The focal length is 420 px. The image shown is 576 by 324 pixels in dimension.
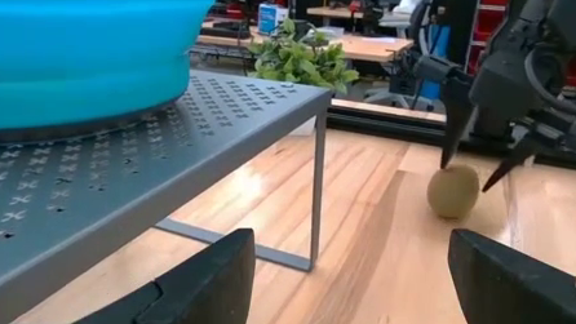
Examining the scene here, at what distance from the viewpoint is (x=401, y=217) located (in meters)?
0.435

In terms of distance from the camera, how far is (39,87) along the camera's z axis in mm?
165

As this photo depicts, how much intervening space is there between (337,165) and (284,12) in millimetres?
1843

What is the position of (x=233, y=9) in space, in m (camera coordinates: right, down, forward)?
(-0.326, -0.919, 2.595)

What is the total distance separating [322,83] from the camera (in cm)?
59.0

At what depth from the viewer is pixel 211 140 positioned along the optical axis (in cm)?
19.5

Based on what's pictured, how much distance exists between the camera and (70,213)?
0.436 ft

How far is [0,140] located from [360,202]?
13.92 inches

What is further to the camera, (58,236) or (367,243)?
(367,243)

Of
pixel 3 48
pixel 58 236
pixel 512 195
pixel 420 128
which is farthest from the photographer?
pixel 420 128

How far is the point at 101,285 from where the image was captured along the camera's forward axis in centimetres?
33.3

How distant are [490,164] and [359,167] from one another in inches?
7.39

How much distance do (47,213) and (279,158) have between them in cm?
44.8

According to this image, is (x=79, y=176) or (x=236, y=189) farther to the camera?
(x=236, y=189)

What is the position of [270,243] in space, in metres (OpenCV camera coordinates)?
(-0.015, 0.075, 0.387)

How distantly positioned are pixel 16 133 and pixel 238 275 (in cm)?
13.2

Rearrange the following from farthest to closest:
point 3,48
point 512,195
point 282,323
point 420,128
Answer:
point 420,128, point 512,195, point 282,323, point 3,48

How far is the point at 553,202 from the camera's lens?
470 millimetres

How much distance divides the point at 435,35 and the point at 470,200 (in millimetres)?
3615

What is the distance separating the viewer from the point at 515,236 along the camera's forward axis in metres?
0.402

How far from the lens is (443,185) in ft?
1.385

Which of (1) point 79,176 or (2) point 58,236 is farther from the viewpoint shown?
(1) point 79,176

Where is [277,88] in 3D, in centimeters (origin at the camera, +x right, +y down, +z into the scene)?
(-0.7, -5.0, 28.8)
